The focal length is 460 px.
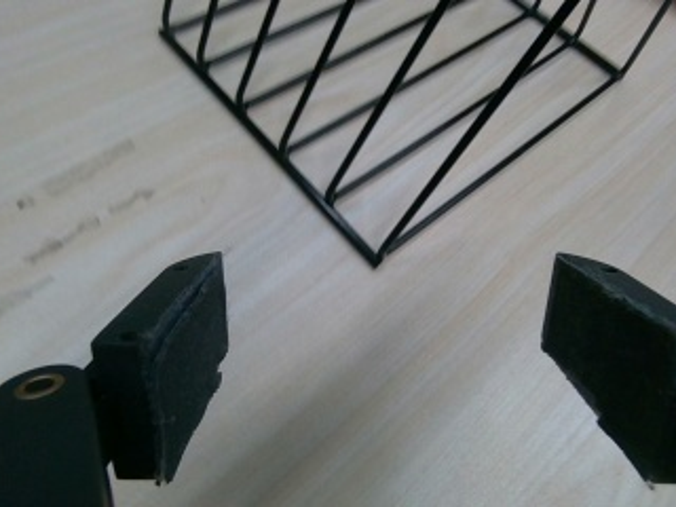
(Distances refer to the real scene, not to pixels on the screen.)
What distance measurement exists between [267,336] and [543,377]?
107mm

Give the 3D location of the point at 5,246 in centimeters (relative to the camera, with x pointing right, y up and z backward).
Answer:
(-12.5, 0.3, -17.4)

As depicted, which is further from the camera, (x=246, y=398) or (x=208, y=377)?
(x=246, y=398)

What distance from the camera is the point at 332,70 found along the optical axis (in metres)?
0.23

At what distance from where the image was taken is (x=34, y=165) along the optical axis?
191 millimetres

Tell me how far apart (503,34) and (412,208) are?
0.16 meters

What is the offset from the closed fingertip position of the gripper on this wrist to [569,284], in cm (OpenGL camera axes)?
(3.4, 0.2, 2.4)

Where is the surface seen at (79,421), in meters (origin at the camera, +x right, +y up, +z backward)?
(-0.032, -0.021, -0.057)

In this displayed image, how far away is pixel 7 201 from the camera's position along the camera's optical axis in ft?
0.60

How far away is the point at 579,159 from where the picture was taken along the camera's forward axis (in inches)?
8.92

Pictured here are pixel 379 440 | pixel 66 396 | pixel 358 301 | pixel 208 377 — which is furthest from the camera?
pixel 358 301

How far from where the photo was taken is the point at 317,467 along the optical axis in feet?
0.50

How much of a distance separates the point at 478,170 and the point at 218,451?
0.16 meters

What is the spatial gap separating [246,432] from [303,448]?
0.02m

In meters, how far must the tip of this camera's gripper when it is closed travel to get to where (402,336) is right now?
0.07

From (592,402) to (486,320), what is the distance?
0.324 ft

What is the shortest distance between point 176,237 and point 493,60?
0.19 metres

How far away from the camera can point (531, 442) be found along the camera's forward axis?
16.2 cm

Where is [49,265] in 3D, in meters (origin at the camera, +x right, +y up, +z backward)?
(-0.107, -0.004, -0.172)

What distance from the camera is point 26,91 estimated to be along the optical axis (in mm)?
208

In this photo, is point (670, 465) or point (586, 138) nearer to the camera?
point (670, 465)

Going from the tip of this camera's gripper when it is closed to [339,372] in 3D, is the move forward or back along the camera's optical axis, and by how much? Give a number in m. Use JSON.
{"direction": "forward", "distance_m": 0.054}

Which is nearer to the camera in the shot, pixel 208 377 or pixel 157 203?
pixel 208 377

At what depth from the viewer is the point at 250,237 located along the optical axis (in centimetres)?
18.6

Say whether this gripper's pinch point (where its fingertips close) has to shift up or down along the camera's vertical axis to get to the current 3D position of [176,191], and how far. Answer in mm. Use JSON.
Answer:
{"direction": "up", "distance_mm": 33}

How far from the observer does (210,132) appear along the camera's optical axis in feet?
0.68

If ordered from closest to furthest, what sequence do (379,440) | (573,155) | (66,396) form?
(66,396)
(379,440)
(573,155)
